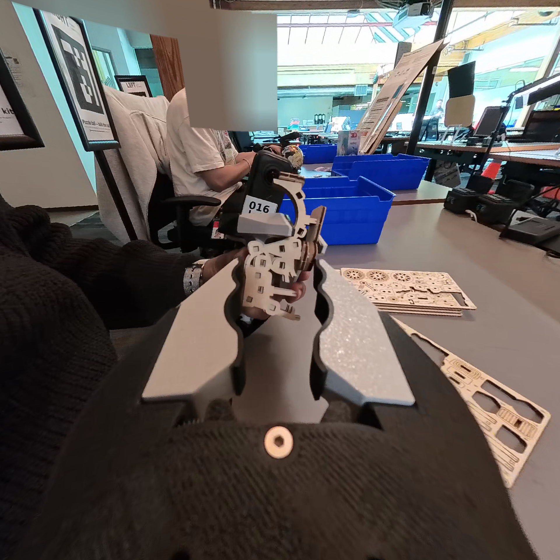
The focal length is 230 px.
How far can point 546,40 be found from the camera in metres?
4.193

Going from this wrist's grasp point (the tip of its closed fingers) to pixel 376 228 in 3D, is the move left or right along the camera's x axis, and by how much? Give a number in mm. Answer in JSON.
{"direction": "right", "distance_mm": 195}

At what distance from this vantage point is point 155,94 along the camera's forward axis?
401.3 cm

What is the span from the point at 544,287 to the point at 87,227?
148.32 inches

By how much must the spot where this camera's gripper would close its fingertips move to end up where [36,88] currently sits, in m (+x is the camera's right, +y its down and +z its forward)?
(-2.758, -2.154, 2.512)

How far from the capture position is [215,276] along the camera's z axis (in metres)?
0.112

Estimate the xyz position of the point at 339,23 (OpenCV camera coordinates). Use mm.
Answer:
(1187, -5155, 4721)

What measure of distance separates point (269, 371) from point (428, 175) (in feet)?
11.916

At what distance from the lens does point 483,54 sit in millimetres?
4619

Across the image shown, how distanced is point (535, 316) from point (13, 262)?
539mm

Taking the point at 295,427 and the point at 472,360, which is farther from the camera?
the point at 472,360

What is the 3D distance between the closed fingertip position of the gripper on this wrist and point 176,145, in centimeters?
102.7

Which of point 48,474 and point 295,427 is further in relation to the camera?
point 48,474

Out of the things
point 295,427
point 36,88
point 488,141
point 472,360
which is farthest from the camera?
point 36,88

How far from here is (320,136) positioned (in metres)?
4.730

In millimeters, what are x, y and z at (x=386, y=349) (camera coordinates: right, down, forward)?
(34, 23, 76)

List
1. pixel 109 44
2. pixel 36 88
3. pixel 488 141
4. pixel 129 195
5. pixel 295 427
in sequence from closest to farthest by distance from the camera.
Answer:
pixel 295 427 → pixel 129 195 → pixel 488 141 → pixel 36 88 → pixel 109 44

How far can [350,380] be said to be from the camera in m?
0.066

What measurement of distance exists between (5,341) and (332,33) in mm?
6987

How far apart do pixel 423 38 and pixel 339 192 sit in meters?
6.588

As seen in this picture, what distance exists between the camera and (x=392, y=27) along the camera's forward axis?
479.8 centimetres

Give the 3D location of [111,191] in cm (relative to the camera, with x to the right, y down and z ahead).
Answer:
(-53.2, -28.1, 74.3)

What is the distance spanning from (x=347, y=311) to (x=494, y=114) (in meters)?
4.210

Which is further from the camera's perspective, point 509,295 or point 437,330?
point 509,295

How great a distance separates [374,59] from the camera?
4982mm

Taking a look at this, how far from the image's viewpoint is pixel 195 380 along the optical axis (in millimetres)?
66

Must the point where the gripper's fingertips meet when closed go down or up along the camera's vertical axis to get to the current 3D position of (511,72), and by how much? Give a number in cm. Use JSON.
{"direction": "up", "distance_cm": 392.6}
